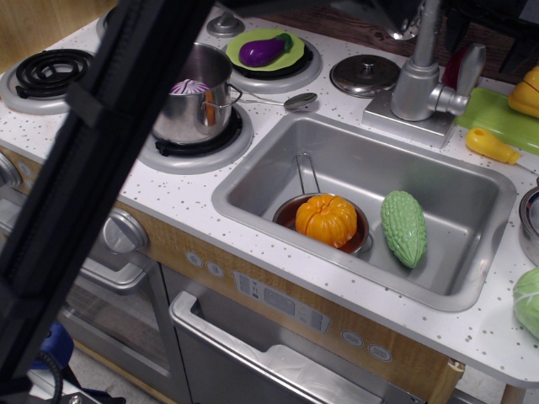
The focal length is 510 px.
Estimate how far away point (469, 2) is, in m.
0.463
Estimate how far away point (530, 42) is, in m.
0.440
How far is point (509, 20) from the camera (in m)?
0.453
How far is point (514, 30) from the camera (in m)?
0.450
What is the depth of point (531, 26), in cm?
44.9
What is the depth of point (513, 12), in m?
0.429
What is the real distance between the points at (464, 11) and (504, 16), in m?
0.038
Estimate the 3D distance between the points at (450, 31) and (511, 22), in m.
0.052
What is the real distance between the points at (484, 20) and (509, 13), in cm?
2.9
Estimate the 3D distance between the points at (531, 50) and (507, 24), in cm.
3.1
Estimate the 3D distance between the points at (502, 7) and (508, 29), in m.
0.030
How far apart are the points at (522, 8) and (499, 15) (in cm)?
2.0
